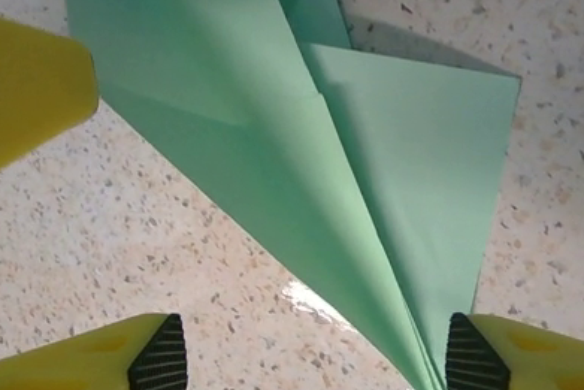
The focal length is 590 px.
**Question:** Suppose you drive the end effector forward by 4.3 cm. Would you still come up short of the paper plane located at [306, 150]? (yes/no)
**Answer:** yes

